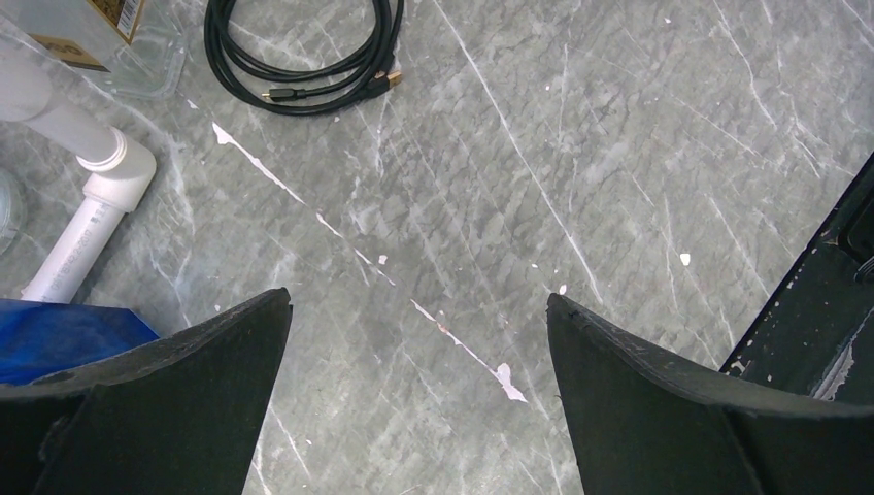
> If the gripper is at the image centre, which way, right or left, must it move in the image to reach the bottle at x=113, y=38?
left
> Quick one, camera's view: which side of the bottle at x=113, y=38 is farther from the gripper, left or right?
left
